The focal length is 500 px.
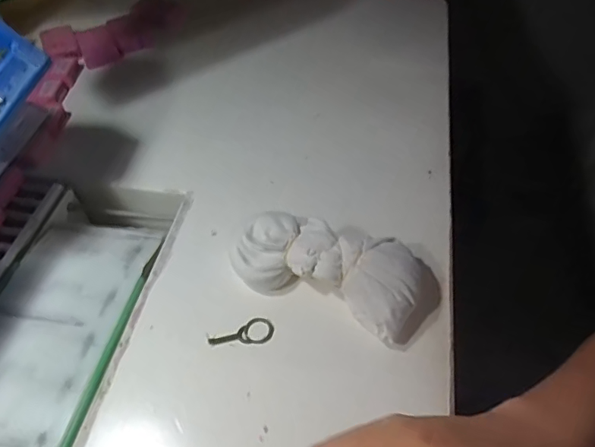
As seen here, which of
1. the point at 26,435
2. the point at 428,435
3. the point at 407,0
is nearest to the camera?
the point at 428,435

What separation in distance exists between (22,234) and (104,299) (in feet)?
0.42

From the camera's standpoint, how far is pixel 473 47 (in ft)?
3.94

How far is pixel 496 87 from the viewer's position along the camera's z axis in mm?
1297

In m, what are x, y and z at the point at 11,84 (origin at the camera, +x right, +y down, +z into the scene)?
(-0.223, -0.108, 0.389)

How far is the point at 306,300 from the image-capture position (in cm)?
42.1

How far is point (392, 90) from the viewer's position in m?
0.62

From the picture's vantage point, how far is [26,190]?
1.705 ft

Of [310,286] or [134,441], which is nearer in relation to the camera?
[310,286]

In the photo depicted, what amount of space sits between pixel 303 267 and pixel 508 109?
1158mm

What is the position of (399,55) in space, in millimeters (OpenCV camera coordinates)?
(125, -205, 612)

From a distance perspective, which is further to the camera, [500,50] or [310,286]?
[500,50]

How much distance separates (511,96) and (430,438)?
1268 mm

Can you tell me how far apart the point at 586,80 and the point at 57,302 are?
4.122 feet

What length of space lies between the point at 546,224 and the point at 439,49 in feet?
2.09

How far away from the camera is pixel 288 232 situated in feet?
1.40

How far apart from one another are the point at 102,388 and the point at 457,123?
4.002 feet

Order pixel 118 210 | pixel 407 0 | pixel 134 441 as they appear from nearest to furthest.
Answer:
pixel 118 210 < pixel 407 0 < pixel 134 441

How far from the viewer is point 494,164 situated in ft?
4.40

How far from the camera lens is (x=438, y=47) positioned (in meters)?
0.62

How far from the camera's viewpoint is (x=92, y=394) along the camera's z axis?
1.217 ft

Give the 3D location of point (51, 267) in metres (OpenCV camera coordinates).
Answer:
(-0.219, 0.039, 0.445)

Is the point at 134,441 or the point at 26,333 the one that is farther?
the point at 134,441
